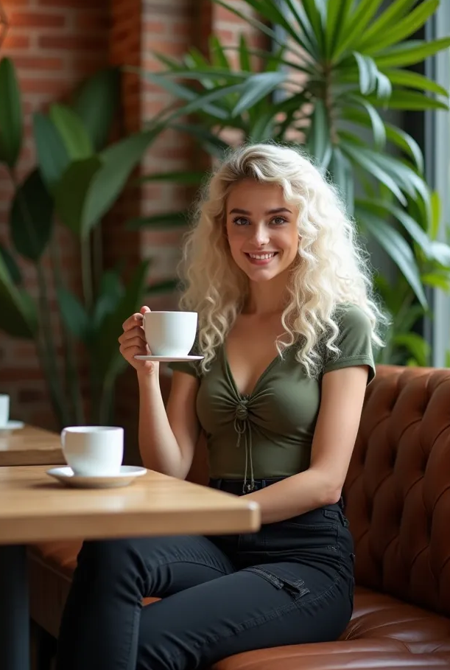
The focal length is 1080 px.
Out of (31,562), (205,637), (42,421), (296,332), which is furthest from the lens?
(42,421)

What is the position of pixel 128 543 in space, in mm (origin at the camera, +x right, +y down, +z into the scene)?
(-160, 346, 1785)

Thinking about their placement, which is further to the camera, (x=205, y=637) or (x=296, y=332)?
(x=296, y=332)

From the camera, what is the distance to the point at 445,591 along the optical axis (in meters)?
2.19

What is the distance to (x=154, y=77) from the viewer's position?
320 cm

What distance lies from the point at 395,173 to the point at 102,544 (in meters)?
1.52

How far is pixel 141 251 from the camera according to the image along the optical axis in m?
3.93

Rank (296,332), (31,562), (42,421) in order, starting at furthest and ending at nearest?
(42,421), (31,562), (296,332)

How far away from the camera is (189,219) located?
3.50m

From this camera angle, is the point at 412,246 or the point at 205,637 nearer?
the point at 205,637

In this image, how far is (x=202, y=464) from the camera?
2870 mm

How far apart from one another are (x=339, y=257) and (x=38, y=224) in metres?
1.79

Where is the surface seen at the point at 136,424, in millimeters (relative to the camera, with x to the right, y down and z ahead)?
(-316, 319, 3854)

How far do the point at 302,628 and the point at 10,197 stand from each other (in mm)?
2595

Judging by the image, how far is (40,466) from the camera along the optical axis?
6.15 ft

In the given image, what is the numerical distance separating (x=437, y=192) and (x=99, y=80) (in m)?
1.45

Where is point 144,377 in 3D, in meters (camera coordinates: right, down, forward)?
(-0.15, 0.08, 2.08)

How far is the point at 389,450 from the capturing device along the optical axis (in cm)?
248

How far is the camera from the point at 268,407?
210cm

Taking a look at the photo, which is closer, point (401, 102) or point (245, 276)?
point (245, 276)

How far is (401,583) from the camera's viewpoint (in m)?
2.36

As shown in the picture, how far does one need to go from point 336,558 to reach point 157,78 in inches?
67.2

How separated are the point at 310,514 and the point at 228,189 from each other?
711mm
